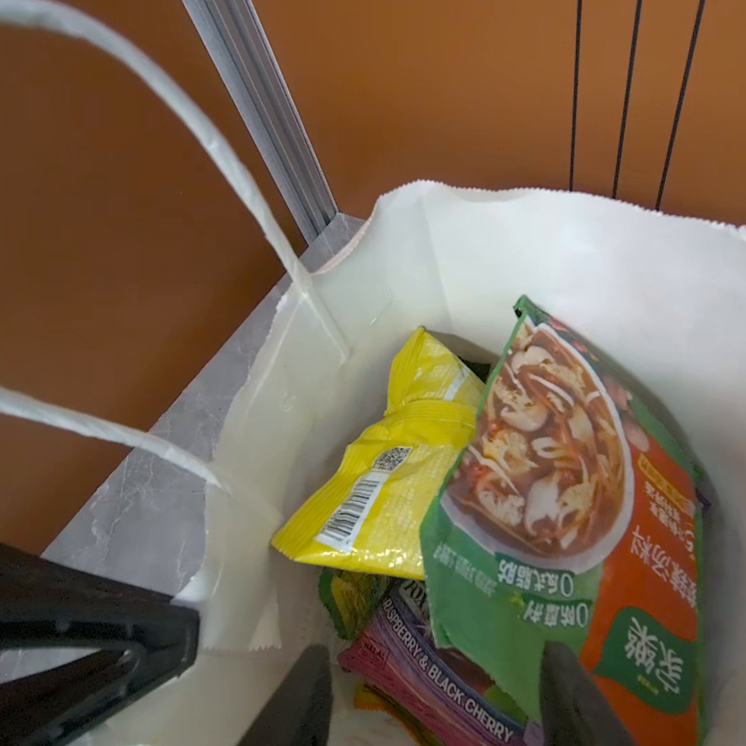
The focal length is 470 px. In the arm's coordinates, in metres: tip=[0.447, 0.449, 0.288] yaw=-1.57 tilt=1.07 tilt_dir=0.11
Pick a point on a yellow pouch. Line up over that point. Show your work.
Yellow pouch: at (354, 529)
Spot straight below the gripper: (493, 701)
Offset right in the image ~ -0.044 m
Offset up in the image ~ 0.053 m
Image right, in the arm's axes = (cos(yaw), sin(yaw)) = (cos(-1.57), sin(-1.57)) = (0.001, -1.000)
Image up, in the arm's axes = (-sin(yaw), cos(yaw)) = (1.000, 0.001)
Move = offset right * image right + offset up * image up = -0.044 * (0.001, -1.000) + 0.053 * (1.000, 0.001) = (0.053, 0.044) m
New position = tip + move = (0.447, 0.449) + (0.053, 0.044) = (0.500, 0.493) m
Distance to move = sqrt(0.053**2 + 0.044**2) = 0.069 m
Lined up already (within 0.02 m)? 0.069 >= 0.02, so no
